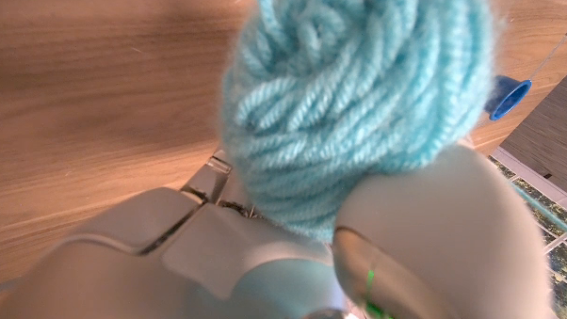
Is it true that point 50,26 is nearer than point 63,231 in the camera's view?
Yes

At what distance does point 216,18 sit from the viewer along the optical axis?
18.1cm

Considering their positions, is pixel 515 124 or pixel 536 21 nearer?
pixel 536 21

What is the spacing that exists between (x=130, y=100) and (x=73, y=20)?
0.058 meters

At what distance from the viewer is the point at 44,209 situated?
0.228m

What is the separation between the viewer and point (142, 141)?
0.222 m

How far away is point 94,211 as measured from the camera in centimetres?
25.2

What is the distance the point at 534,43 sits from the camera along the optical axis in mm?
388

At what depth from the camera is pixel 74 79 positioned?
172 mm

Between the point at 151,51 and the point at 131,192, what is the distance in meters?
0.158

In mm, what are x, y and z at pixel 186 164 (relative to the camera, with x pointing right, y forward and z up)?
(-117, 259, -6)

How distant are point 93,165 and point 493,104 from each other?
25.69 inches

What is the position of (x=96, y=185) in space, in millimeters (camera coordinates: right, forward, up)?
(-200, 234, -27)

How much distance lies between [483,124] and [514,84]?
0.589 ft

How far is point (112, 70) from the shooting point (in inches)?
6.97

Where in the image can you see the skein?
(354, 86)

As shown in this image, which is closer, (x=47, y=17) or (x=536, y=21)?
(x=47, y=17)

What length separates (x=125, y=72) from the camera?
0.596 feet

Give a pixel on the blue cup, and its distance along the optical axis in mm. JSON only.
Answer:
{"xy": [509, 95], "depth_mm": 396}
